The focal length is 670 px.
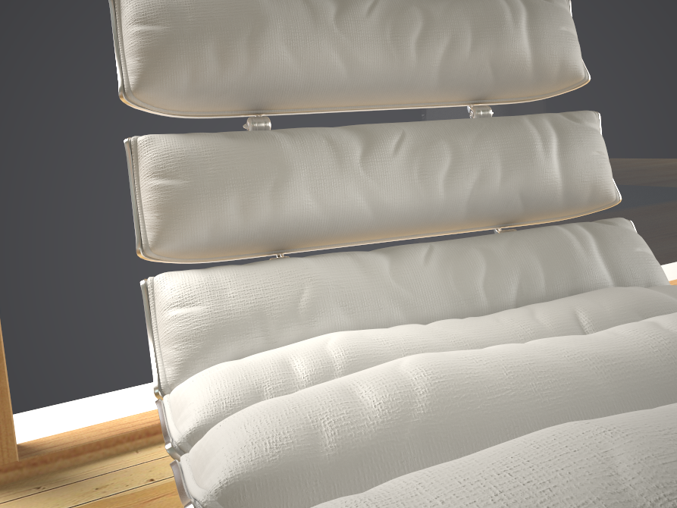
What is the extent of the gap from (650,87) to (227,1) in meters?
1.40

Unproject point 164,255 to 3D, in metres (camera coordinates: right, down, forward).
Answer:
(-0.17, 0.00, 0.65)

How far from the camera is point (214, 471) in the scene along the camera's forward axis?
1.08 feet

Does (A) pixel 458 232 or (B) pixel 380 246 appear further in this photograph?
(B) pixel 380 246

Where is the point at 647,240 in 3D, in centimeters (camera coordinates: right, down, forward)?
(82, -4, 178)

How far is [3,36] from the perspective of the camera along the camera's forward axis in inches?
39.4

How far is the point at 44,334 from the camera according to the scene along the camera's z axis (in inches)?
42.8

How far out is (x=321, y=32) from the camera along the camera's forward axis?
2.29 feet

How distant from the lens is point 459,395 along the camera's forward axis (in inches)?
14.4

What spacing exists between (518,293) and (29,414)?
82 centimetres

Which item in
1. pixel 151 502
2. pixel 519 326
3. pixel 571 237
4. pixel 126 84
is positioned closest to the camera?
pixel 519 326

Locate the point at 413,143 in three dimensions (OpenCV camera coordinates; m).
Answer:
(0.08, -0.12, 0.71)

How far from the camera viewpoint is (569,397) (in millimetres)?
378

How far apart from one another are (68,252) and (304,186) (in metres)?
0.59

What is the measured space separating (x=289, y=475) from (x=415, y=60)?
1.75 ft

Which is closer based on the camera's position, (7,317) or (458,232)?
(458,232)

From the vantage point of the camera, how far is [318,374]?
498mm

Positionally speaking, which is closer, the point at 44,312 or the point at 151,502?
the point at 151,502

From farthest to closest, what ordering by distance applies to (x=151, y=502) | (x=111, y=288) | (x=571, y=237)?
(x=111, y=288), (x=151, y=502), (x=571, y=237)

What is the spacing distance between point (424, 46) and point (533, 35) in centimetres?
14

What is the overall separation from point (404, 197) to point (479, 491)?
1.62 feet

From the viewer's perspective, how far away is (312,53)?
695mm

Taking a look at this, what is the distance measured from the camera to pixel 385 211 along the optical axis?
697 mm
